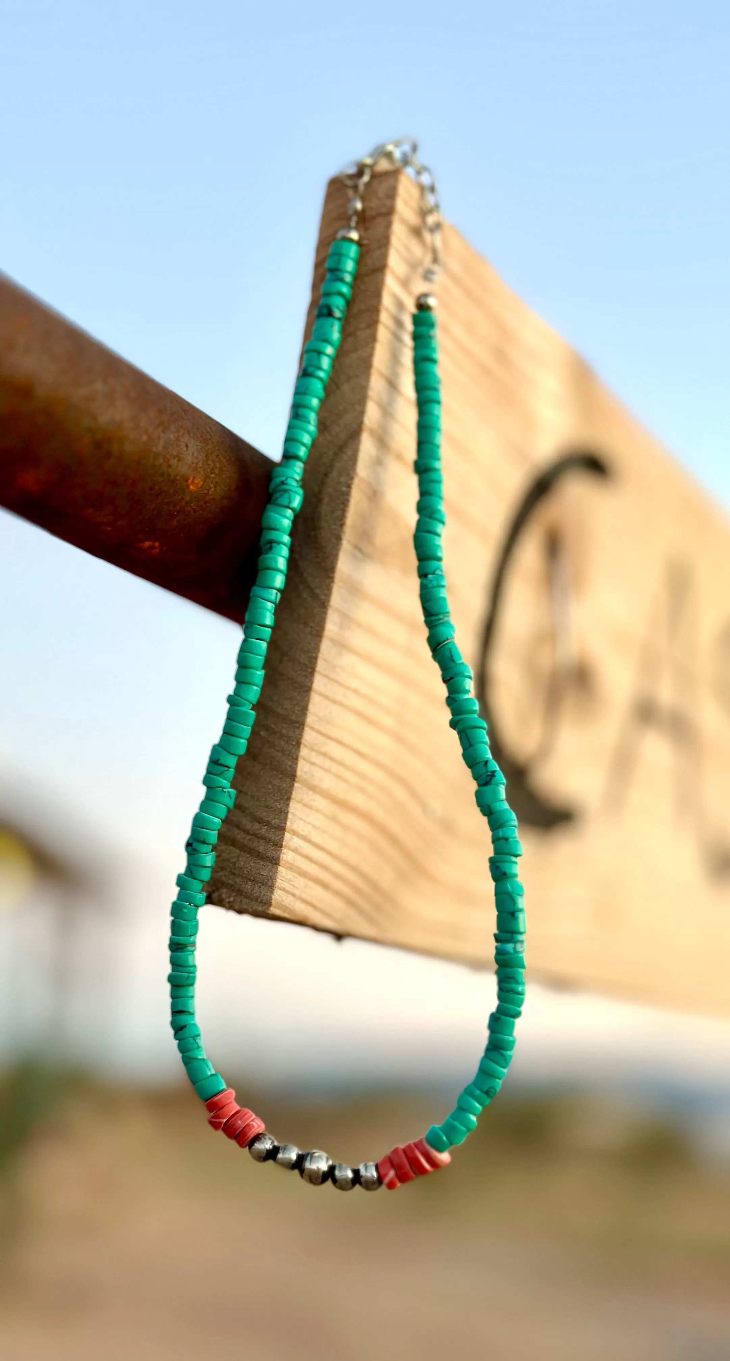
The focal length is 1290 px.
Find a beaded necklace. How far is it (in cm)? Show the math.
Location: (455, 702)
Edge pixels: (341, 1184), (381, 147)
Apparent size = √((381 − 341)² + (1184 − 147)²) = 1038 px
True size ≈ 20.0 cm
Distance from the camera = focal length × true size / apparent size = 1290 × 20.0 / 1038 = 24.9 cm
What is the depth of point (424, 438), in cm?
28.4
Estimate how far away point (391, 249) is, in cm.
28.3
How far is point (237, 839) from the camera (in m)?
0.253
